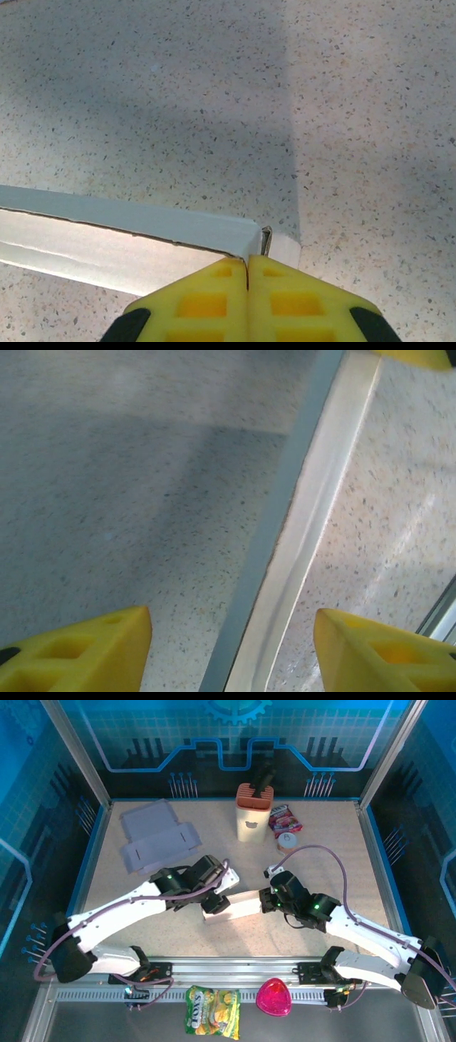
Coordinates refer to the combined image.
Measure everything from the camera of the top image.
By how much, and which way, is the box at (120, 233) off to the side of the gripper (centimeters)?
Left by 4.3 centimeters.

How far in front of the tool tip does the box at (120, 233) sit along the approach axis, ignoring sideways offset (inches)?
0.6 inches.

